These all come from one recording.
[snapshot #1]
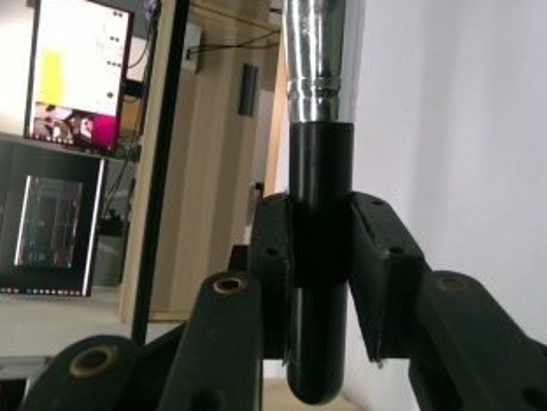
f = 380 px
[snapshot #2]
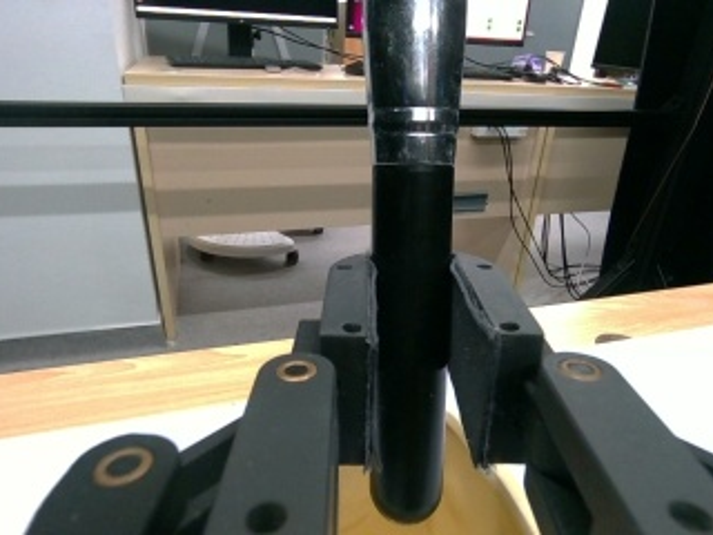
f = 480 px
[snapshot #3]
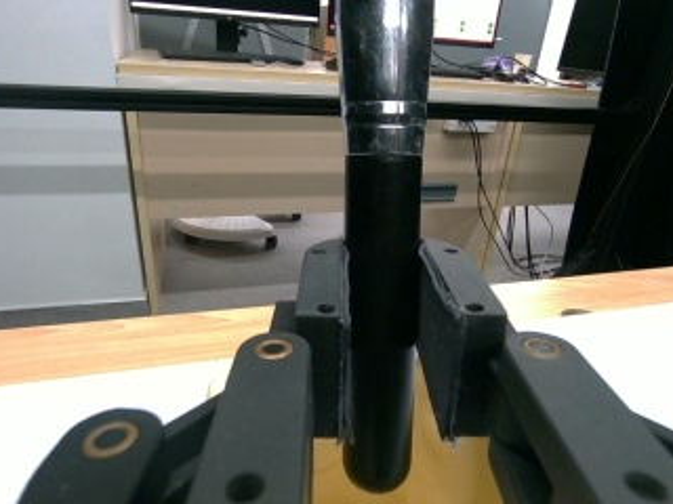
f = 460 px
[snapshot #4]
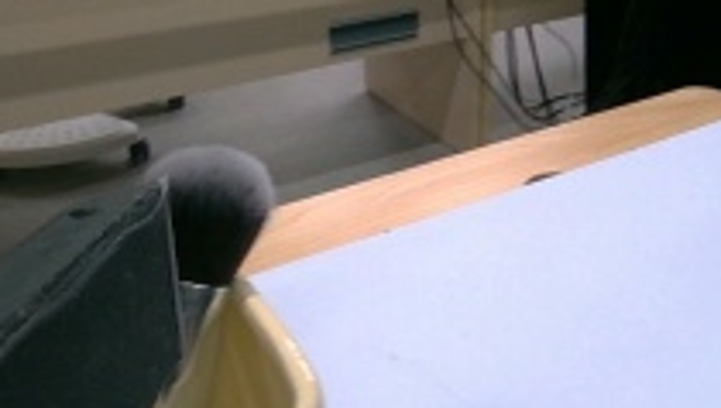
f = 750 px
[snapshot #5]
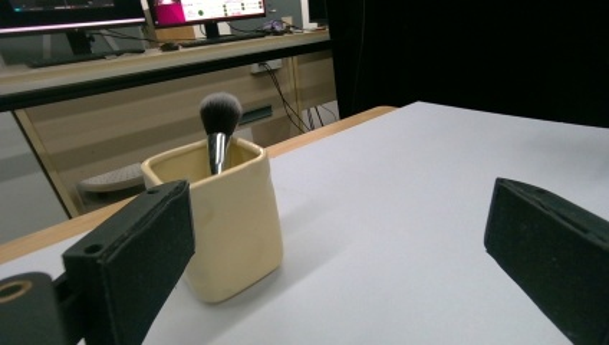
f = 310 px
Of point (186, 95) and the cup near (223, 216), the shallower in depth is the cup near (223, 216).
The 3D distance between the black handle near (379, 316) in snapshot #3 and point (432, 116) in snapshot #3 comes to 1.09 m.
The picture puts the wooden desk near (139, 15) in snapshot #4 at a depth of 1.39 m.
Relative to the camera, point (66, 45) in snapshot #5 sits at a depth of 1.62 m.
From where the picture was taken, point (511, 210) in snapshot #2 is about 1.64 m away.
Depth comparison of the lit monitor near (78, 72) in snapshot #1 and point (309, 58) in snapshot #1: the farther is the lit monitor near (78, 72) in snapshot #1.
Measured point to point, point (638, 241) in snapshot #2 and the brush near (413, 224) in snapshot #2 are 1.55 m apart.
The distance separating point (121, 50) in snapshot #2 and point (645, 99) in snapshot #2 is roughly 1.34 m.
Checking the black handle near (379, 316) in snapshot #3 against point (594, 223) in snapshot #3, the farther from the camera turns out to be point (594, 223) in snapshot #3.
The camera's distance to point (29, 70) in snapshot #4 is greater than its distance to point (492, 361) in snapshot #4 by 1.01 m.
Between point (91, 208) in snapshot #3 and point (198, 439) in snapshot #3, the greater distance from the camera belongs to point (91, 208) in snapshot #3.
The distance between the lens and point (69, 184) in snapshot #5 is 1.26 m.
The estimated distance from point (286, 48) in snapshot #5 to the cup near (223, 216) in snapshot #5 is 1.23 m.
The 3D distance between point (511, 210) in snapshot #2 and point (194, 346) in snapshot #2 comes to 1.12 m.
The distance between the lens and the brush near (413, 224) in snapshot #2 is 0.09 m.
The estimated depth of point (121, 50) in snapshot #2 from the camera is 1.15 m.
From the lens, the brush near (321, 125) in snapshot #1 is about 0.09 m away.
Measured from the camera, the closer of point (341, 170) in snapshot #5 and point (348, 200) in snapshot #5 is point (348, 200) in snapshot #5.
